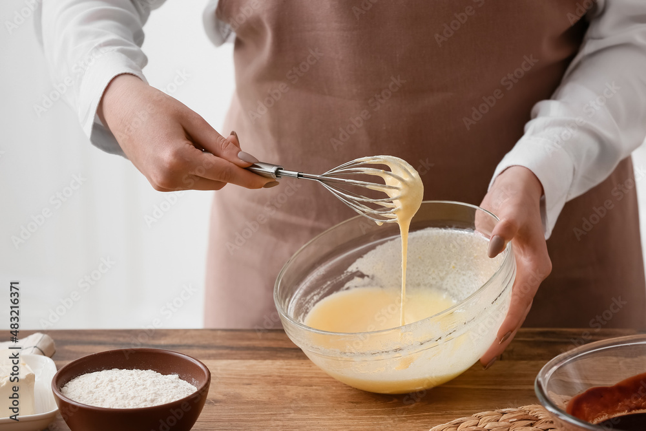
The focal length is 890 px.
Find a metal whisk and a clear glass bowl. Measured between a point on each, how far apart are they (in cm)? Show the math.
Metal whisk: pixel (343, 183), depth ≈ 89.9 cm
Clear glass bowl: pixel (411, 340), depth ≈ 77.9 cm
Offset in the image plane ≈ 15.3 cm
Depth offset = 89.9 - 77.9 = 12.0 cm
Total distance = √(offset in the image plane² + depth offset²) = √(15.3² + 12.0²) = 19.4 cm
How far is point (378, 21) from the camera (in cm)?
99.5
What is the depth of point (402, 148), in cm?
104.4
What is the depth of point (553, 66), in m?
1.043
